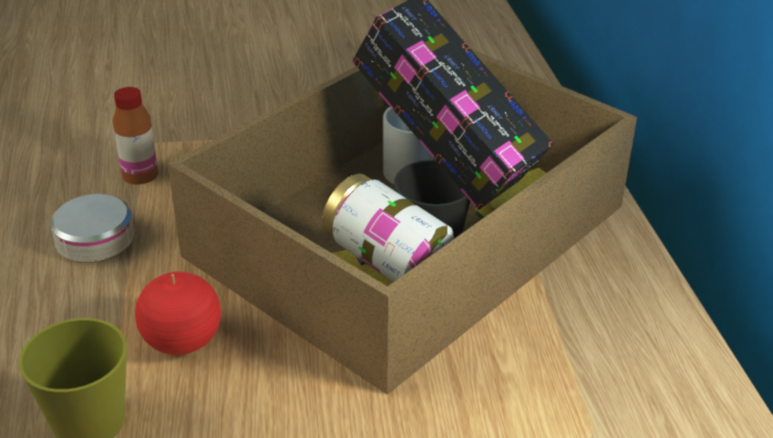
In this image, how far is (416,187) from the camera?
3.760 ft

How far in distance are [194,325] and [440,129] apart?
311 millimetres

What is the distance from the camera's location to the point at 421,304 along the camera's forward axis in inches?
37.63

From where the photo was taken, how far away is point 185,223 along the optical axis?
1.097 metres

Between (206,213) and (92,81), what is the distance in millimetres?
476

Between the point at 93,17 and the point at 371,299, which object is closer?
the point at 371,299

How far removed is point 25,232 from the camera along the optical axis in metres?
1.172

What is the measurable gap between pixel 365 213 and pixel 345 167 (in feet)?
0.896

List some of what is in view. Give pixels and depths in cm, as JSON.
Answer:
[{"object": "jar", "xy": [382, 226], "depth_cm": 99.6}, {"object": "cup", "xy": [77, 366], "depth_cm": 95.2}]

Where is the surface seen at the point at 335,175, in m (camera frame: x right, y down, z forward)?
(-0.060, -0.051, 1.258)

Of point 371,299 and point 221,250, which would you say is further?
point 221,250

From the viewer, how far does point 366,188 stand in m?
1.022

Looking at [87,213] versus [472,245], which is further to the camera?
[87,213]

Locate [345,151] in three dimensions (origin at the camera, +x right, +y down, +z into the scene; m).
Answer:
(-0.049, -0.081, 1.268)

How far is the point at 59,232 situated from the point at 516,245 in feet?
1.566

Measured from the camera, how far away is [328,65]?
58.30 inches

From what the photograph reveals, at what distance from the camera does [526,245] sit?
106.9 cm

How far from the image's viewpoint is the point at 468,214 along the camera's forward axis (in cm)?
119.7
